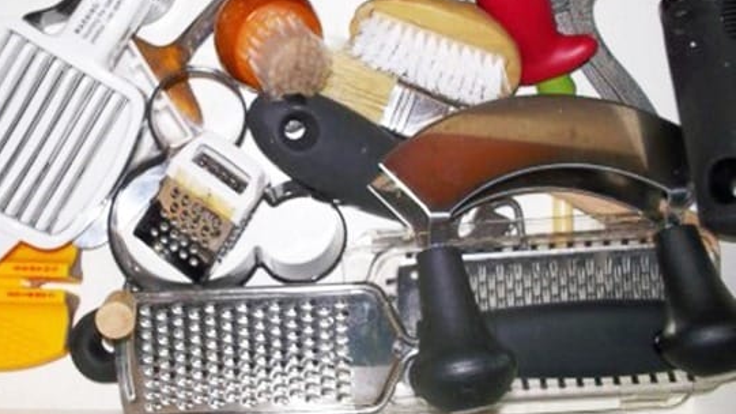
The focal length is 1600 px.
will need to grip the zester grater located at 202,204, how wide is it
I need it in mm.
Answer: Approximately 47 mm.
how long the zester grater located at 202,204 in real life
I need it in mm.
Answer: Approximately 67 mm.
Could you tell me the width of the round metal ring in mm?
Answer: Approximately 50 mm.
